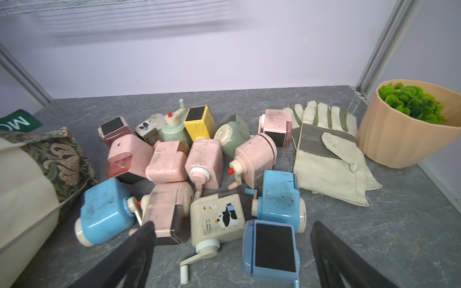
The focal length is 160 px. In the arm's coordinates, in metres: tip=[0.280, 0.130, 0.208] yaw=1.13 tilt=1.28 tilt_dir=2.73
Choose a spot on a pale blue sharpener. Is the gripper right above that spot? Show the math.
Pale blue sharpener: at (106, 218)
Where the gripper would land: (245, 284)
Error right in the picture ≈ -0.208 m
Error up in the picture ≈ 0.069 m
Picture right, in the arm's axes = (cos(yaw), sin(yaw)) = (cos(1.13), sin(1.13)) = (0.427, 0.904)
Picture up, in the arm's axes = (-sin(yaw), cos(yaw)) = (-0.904, 0.427)
Move = error right * picture right + error up * picture up = -0.208 * (0.427, 0.904) + 0.069 * (-0.904, 0.427) = (-0.151, -0.159) m
Target = tip + move = (0.280, 0.130) + (-0.151, -0.159) = (0.129, -0.029) m
Distance to move = sqrt((-0.151)^2 + (-0.159)^2) = 0.219 m
Lined up (within 0.02 m)? 0.219 >= 0.02, so no
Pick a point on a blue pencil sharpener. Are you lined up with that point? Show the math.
Blue pencil sharpener: at (281, 206)
Where the gripper would land: (245, 284)
Error right in the picture ≈ 0.059 m
Error up in the picture ≈ 0.076 m
Picture right, in the arm's axes = (cos(yaw), sin(yaw)) = (cos(1.13), sin(1.13)) = (0.427, 0.904)
Picture up, in the arm's axes = (-sin(yaw), cos(yaw)) = (-0.904, 0.427)
Move = error right * picture right + error up * picture up = 0.059 * (0.427, 0.904) + 0.076 * (-0.904, 0.427) = (-0.044, 0.086) m
Target = tip + move = (0.280, 0.130) + (-0.044, 0.086) = (0.236, 0.216) m
Distance to move = sqrt((-0.044)^2 + 0.086^2) = 0.097 m
Lined up (within 0.02 m)? 0.097 >= 0.02, so no
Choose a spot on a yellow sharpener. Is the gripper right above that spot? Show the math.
Yellow sharpener: at (199, 123)
Where the gripper would land: (245, 284)
Error right in the picture ≈ -0.077 m
Error up in the picture ≈ 0.232 m
Picture right, in the arm's axes = (cos(yaw), sin(yaw)) = (cos(1.13), sin(1.13)) = (0.427, 0.904)
Picture up, in the arm's axes = (-sin(yaw), cos(yaw)) = (-0.904, 0.427)
Move = error right * picture right + error up * picture up = -0.077 * (0.427, 0.904) + 0.232 * (-0.904, 0.427) = (-0.243, 0.029) m
Target = tip + move = (0.280, 0.130) + (-0.243, 0.029) = (0.037, 0.159) m
Distance to move = sqrt((-0.243)^2 + 0.029^2) = 0.245 m
Lined up (within 0.02 m)? 0.245 >= 0.02, so no
